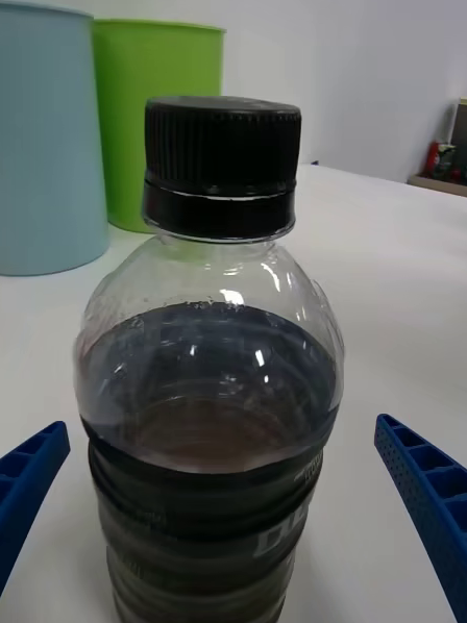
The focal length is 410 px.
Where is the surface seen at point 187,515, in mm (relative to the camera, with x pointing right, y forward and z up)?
(-11, 96, -48)

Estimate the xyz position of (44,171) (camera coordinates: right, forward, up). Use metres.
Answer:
(-0.168, 0.359, 0.124)

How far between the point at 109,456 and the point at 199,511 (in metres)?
0.025

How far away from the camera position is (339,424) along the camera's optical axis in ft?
0.835

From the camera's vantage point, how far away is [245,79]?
2.226ft

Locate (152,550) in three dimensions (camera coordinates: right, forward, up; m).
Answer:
(-0.021, 0.106, -0.063)

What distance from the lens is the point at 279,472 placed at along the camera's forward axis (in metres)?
0.095

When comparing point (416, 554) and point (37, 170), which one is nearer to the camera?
point (416, 554)

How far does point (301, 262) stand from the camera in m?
0.459

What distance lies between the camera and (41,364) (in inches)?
11.30

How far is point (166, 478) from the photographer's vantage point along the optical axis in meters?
0.092

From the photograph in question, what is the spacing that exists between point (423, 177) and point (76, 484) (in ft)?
4.877

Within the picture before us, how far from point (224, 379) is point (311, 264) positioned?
1.242 ft

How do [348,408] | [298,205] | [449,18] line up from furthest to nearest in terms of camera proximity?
[449,18] → [298,205] → [348,408]

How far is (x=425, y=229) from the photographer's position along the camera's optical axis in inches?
22.49

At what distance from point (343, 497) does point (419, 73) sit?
4.010ft

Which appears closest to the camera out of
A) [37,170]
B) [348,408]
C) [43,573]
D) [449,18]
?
[43,573]

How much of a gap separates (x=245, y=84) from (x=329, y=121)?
0.291 meters

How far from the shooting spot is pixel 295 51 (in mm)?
736

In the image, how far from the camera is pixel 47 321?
1.094 feet

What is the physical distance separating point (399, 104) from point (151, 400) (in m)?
1.236

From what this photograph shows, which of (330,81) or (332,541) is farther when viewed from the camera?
(330,81)
